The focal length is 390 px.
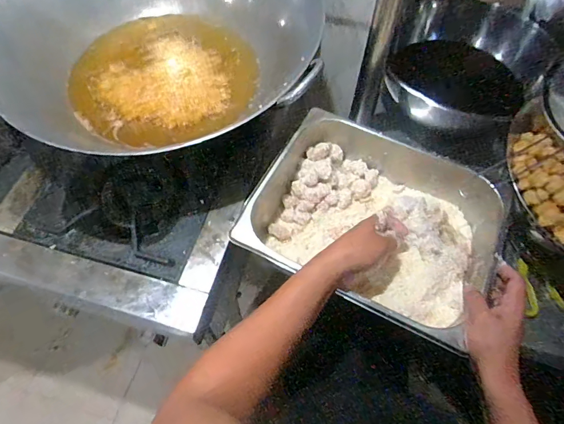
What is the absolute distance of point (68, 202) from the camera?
67.4 centimetres

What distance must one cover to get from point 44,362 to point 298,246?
114.8 centimetres

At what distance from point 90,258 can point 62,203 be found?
12.7 cm

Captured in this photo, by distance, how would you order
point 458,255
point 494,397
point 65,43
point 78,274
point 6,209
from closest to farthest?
1. point 494,397
2. point 458,255
3. point 78,274
4. point 6,209
5. point 65,43

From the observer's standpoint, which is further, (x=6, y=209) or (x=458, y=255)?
(x=6, y=209)

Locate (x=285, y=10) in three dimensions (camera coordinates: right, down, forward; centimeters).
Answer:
(0.7, -37.2, 72.3)

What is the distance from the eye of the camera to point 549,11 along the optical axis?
0.43 m

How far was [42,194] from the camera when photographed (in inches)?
26.95

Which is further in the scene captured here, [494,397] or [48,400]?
[48,400]

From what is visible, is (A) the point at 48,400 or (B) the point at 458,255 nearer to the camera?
(B) the point at 458,255

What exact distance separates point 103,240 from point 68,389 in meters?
0.90

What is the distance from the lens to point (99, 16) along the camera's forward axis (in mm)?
774

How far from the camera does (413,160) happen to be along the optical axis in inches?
23.63

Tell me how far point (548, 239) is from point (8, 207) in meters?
0.85

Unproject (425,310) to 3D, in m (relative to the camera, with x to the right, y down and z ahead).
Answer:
(0.182, 0.125, 0.496)

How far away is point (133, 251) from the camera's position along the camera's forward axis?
2.061 feet

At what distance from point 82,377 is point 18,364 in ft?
0.72

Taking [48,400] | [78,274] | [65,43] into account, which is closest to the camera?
[78,274]

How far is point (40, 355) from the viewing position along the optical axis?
129.0cm

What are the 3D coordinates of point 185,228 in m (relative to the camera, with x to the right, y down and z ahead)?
(-0.163, 0.027, 0.659)

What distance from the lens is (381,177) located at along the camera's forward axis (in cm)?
65.1

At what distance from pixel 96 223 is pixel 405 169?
515mm

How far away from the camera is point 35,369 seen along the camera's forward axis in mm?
1274
